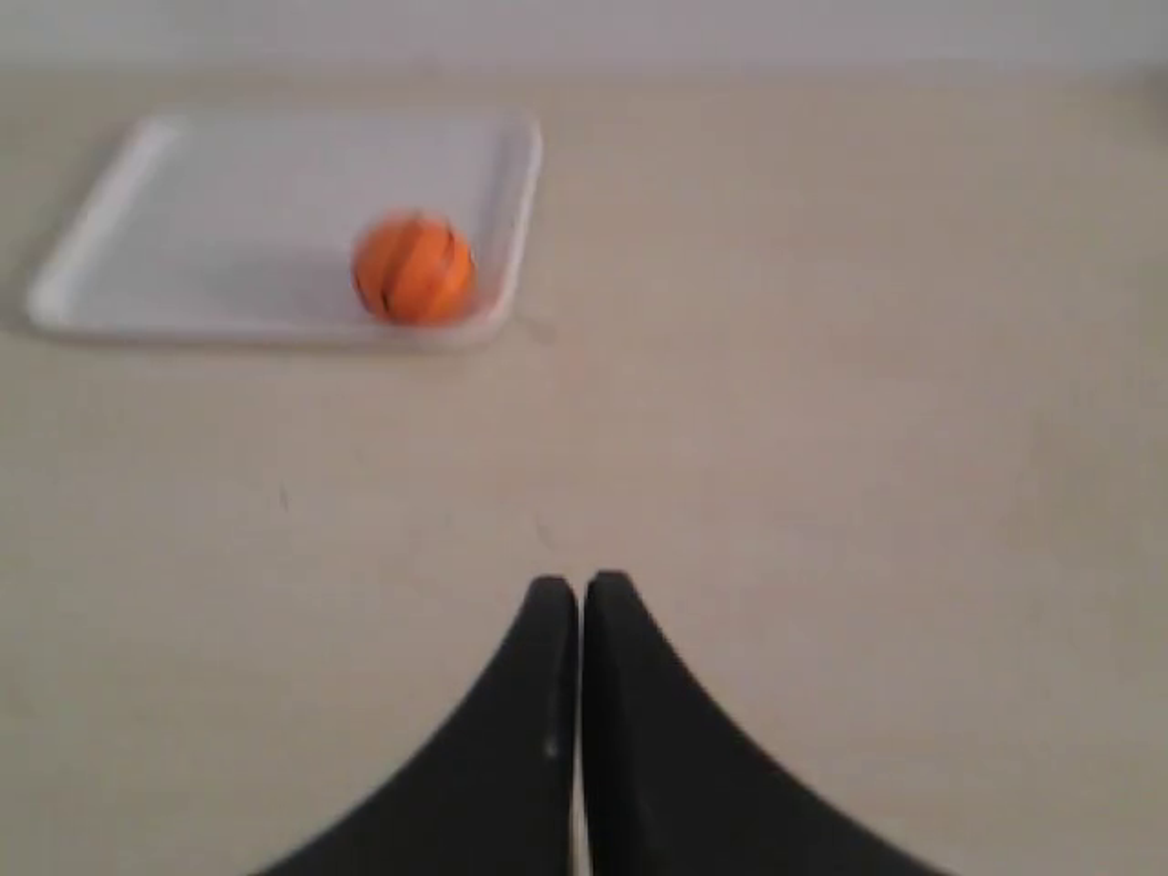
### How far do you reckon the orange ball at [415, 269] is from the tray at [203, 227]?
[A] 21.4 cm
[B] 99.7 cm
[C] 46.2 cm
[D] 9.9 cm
[A] 21.4 cm

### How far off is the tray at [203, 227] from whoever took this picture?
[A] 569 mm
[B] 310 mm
[A] 569 mm

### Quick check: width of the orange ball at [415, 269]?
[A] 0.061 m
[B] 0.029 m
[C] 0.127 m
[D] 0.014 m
[A] 0.061 m

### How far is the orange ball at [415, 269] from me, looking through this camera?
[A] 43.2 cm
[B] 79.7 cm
[A] 43.2 cm

